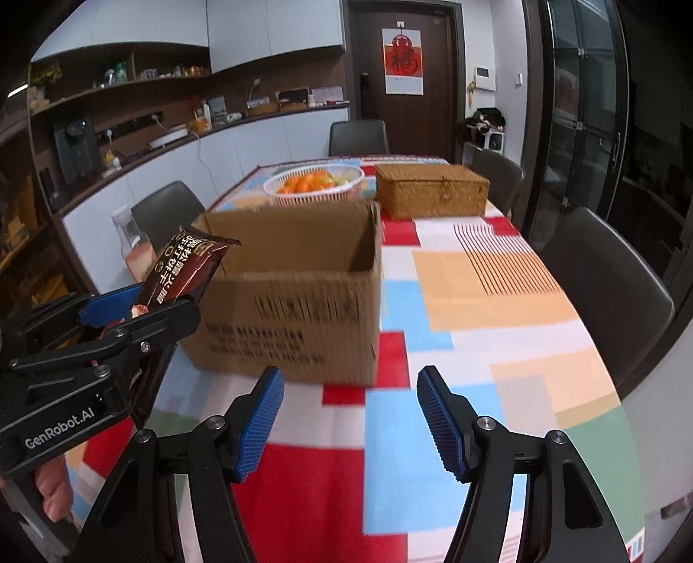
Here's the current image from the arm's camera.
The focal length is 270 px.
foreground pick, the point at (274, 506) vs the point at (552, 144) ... The point at (274, 506)
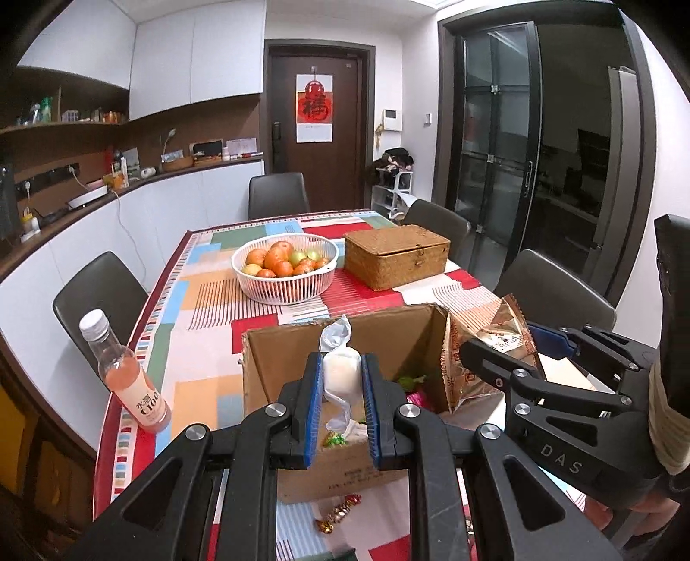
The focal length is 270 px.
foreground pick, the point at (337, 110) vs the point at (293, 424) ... The point at (293, 424)
